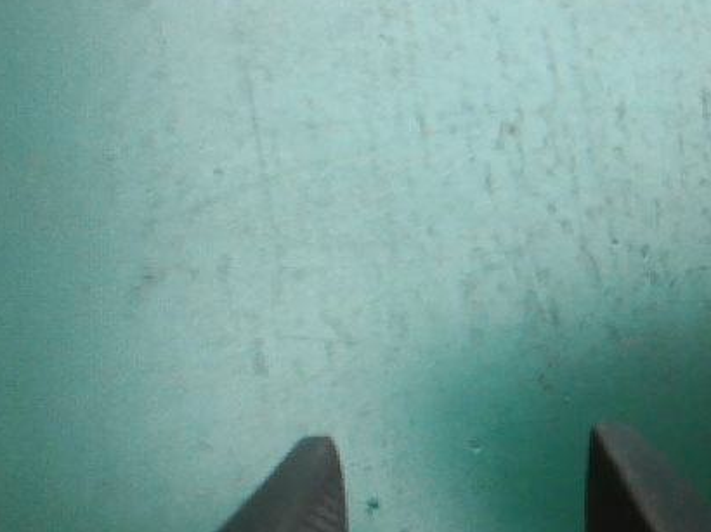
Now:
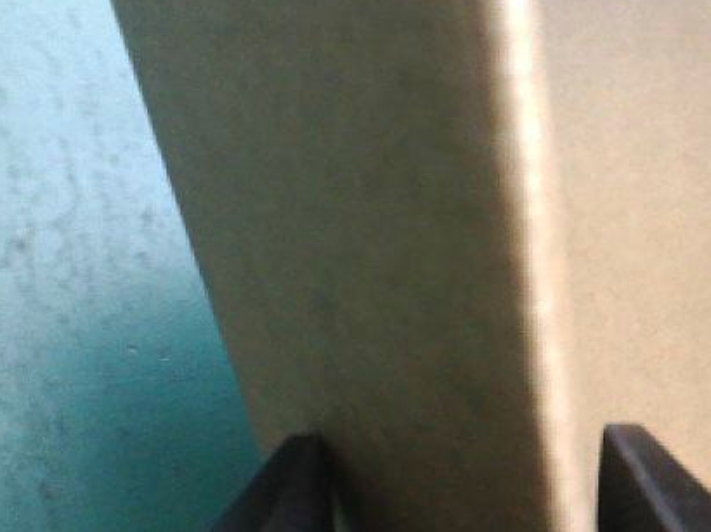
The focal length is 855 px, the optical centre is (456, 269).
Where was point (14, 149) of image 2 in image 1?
[498, 40]
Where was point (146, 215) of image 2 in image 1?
[620, 112]
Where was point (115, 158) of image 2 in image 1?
[587, 53]
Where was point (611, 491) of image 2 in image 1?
on the gripper
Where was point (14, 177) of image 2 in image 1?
[500, 66]
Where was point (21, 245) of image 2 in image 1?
[510, 131]
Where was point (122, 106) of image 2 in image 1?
[589, 4]
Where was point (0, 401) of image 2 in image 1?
[502, 283]
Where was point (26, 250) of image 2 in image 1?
[515, 137]
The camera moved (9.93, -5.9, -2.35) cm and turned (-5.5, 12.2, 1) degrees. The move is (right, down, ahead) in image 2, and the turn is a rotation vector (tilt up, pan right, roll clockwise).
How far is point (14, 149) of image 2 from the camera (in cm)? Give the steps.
In image 1: (498, 40)
Lens distortion: small
With the camera's turn undone = (498, 40) rotated by (5.5, -12.2, -1) degrees = (308, -54)
Disparity in x = 308 − 14 = 294 px
Pixels from centre = 308 − 456 = -148 px
Depth = (focal length × move right − pixels from centre × move ahead) / disparity = (855 × 9.93 − (-148) × (-2.35)) / 294 = (8490.15 − 347.8) / 294 = 8142.35 / 294 = 27.7 cm
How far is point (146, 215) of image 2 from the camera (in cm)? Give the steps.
In image 1: (620, 112)
Lens distortion: small
With the camera's turn undone = (620, 112) rotated by (5.5, -12.2, -1) degrees = (434, 27)
Disparity in x = 434 − 146 = 288 px
Pixels from centre = 434 − 456 = -22 px
Depth = (focal length × move right − pixels from centre × move ahead) / disparity = (855 × 9.93 − (-22) × (-2.35)) / 288 = (8490.15 − 51.7) / 288 = 8438.45 / 288 = 29.3 cm
